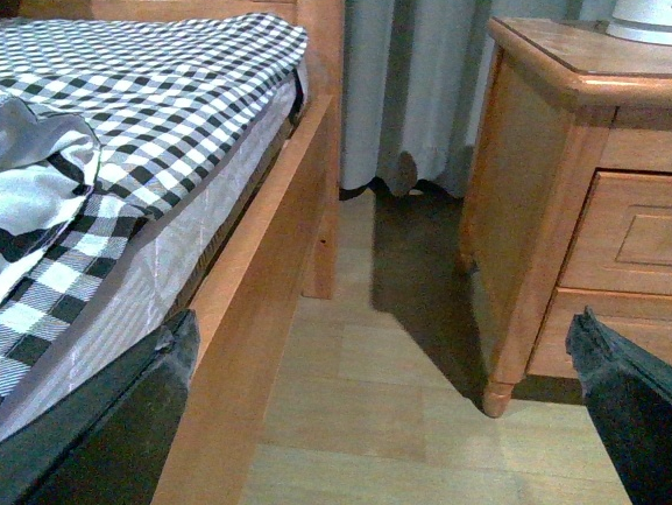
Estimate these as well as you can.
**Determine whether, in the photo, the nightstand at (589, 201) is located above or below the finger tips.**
The nightstand at (589, 201) appears above the finger tips in the photo.

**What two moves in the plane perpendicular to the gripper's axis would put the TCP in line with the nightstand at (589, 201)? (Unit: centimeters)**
Go 24.4 cm to the right and 13.7 cm down.

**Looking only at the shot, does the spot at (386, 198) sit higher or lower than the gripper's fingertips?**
The spot at (386, 198) is higher in the shot.

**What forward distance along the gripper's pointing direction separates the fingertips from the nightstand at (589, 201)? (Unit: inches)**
Around 13.4 in to go.

